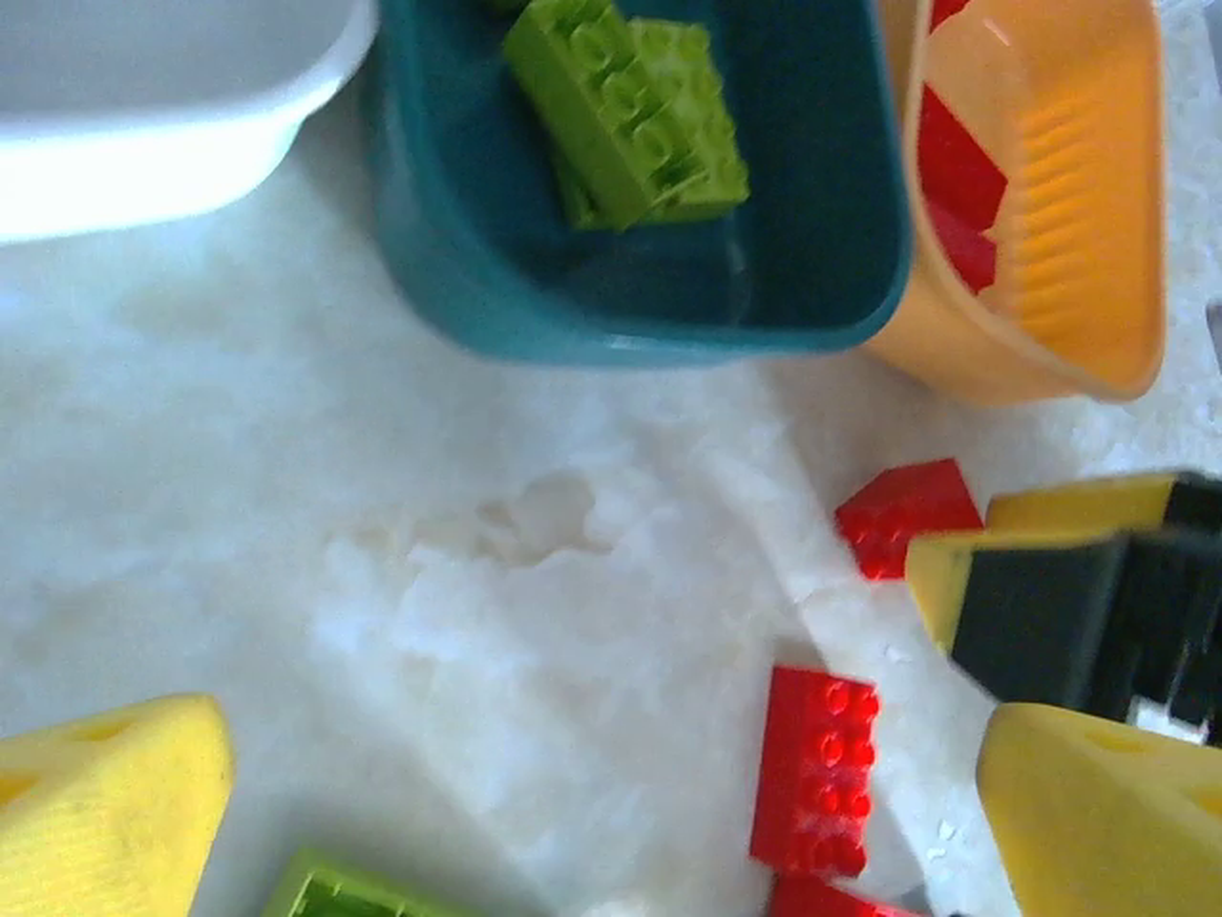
Tap the lime green brick at [569, 48] on its side nearest the red lego at [812, 801]. Does it scoot right or left as the camera sees it?
a. left b. right
a.
If tape were laid horizontally from the left edge of the picture, which would it reach using less tape, the red lego at [812, 801] or the lime green brick at [569, 48]?
a. the red lego b. the lime green brick
b.
